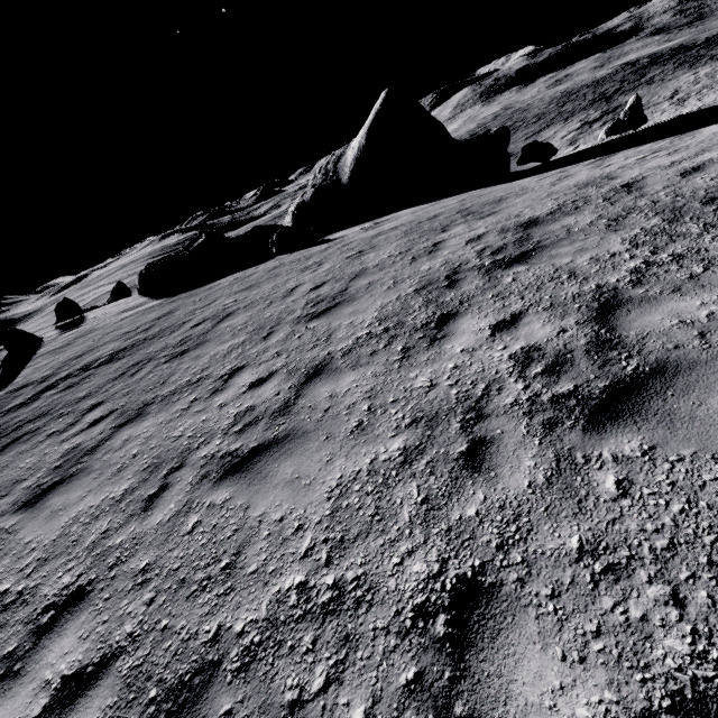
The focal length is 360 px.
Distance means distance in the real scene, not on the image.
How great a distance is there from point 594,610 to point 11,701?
4.74 meters

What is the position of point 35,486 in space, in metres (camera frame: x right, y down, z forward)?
(-5.66, 2.23, 6.28)

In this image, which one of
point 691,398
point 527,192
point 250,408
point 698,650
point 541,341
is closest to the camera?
point 698,650

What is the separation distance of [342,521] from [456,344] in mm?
2827

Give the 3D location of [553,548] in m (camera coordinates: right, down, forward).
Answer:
(1.35, 1.32, 2.50)

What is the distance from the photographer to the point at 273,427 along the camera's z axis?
16.4ft

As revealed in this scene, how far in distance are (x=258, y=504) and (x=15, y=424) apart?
9.86 metres

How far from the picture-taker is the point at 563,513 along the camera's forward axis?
2.66 m

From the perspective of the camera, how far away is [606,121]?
39.5 metres

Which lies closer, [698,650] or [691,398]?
[698,650]

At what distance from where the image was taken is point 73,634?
3.43 metres

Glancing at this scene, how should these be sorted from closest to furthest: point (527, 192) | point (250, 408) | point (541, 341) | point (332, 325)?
1. point (541, 341)
2. point (250, 408)
3. point (332, 325)
4. point (527, 192)

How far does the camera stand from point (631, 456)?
281 centimetres

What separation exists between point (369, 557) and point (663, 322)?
3884 millimetres

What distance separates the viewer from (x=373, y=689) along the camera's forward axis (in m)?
2.24

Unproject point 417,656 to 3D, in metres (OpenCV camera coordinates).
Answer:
(0.37, 1.90, 2.29)

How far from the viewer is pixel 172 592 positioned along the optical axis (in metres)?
3.39

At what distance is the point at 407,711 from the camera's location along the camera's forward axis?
6.87 ft

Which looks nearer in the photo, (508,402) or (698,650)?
(698,650)

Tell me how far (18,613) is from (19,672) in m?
0.88

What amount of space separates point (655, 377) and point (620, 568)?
190cm

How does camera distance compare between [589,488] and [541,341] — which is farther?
[541,341]

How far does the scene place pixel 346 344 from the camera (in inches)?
246
